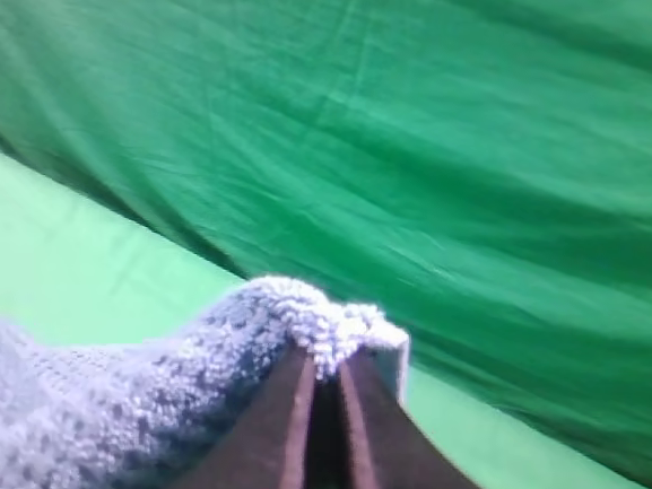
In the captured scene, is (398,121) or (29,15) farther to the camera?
(29,15)

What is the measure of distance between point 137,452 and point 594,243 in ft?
0.98

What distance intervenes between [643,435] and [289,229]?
318mm

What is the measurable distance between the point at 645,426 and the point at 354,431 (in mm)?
406

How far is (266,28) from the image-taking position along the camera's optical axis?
37.8cm

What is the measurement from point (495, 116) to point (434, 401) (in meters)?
0.25

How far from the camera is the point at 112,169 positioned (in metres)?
0.61

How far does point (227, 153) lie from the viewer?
48.7 centimetres

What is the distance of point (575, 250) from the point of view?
0.35 m

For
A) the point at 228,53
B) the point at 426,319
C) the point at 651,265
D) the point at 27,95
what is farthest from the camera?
the point at 27,95

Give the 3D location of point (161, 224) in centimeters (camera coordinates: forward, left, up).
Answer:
(58.2, 17.2, 2.1)

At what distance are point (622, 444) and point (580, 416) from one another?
0.04 metres

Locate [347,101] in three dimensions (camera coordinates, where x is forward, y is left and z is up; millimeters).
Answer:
(377, -15, 98)

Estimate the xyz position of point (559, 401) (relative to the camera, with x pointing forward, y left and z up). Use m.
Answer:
(0.446, -0.183, -0.123)

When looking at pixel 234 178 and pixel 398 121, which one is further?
pixel 234 178

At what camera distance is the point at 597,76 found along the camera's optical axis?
27.8cm

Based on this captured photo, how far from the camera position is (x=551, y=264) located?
1.198 ft

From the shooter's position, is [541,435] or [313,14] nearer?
[313,14]

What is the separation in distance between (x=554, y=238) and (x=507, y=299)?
0.231 feet

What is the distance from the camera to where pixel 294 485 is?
0.229ft

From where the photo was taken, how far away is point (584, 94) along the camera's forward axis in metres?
0.29

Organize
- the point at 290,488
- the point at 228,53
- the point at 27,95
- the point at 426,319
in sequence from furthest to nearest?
the point at 27,95 > the point at 426,319 > the point at 228,53 > the point at 290,488

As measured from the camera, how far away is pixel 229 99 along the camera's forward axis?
444mm
